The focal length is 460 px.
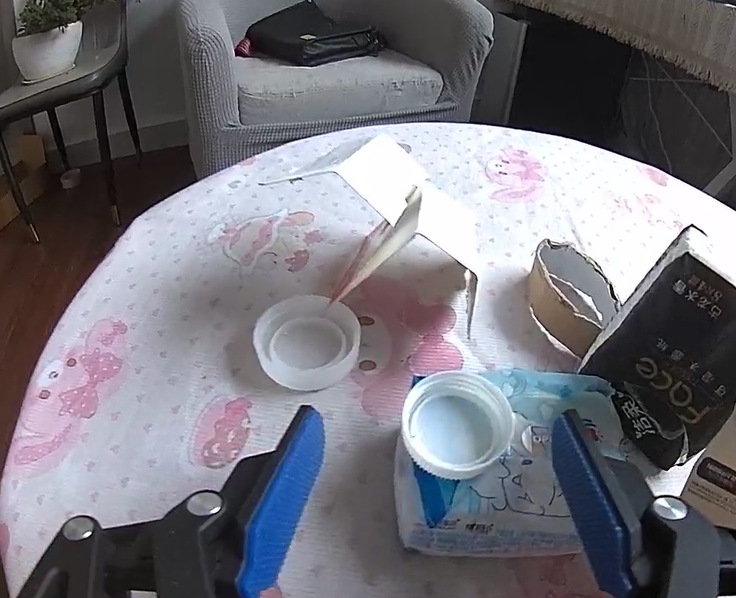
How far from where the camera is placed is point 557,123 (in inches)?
56.65

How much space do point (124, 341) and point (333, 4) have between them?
1316 millimetres

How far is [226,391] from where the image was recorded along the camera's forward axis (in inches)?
6.44

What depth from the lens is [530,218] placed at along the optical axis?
0.252 meters

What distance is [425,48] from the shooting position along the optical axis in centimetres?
101.9

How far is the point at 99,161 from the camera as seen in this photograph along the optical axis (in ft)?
4.754

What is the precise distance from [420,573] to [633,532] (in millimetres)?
76

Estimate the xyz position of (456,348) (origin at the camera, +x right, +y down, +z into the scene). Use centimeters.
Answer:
(3.5, 2.0, 18.1)

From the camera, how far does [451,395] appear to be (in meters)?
0.130

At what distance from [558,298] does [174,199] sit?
0.222 meters

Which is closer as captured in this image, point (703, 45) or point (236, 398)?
point (236, 398)

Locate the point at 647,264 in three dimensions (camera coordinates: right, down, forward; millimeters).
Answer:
(156, -20, 224)

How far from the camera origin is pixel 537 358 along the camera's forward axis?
6.93 inches

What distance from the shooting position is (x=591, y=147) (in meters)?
0.339

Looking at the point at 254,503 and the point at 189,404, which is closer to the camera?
the point at 254,503

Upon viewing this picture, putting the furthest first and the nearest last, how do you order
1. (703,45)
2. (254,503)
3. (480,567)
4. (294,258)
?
(703,45), (294,258), (480,567), (254,503)

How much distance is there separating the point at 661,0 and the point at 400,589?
1.161 metres
